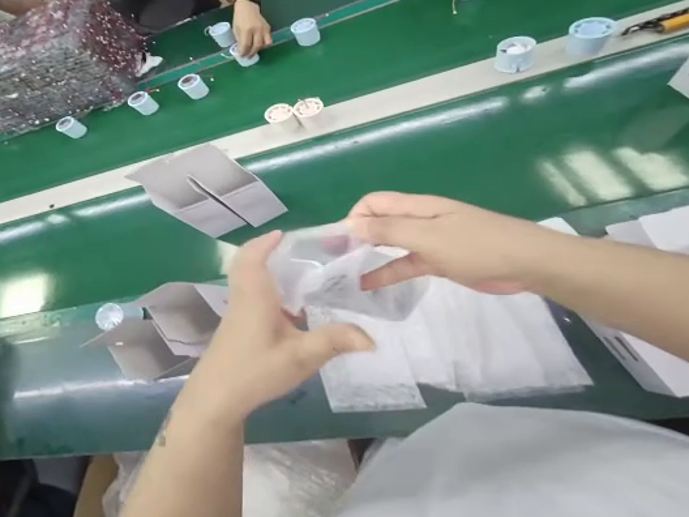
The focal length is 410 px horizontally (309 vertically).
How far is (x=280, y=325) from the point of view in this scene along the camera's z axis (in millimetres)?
287

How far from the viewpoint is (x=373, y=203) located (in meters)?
0.290

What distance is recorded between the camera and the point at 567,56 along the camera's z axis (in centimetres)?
69.3

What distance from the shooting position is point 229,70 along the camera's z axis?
0.837 m

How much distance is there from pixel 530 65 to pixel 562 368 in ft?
1.933

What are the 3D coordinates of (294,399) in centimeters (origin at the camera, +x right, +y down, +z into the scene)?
(-7.9, 24.9, 64.5)

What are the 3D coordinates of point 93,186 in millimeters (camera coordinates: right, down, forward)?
(-568, -204, 821)

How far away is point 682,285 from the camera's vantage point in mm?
247

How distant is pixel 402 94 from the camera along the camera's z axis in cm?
72.6

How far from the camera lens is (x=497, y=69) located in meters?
0.722

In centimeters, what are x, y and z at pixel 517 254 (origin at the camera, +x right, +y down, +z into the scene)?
(8.6, -0.6, 24.9)

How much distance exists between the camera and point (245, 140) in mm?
755

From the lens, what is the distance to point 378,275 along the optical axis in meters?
0.324

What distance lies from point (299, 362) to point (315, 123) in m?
0.628

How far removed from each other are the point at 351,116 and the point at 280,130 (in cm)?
13.9
